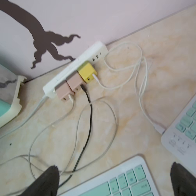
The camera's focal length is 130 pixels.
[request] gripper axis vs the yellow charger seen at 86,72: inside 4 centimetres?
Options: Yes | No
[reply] No
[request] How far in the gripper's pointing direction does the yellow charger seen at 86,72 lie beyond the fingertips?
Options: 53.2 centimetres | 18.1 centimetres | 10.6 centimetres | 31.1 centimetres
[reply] 31.1 centimetres
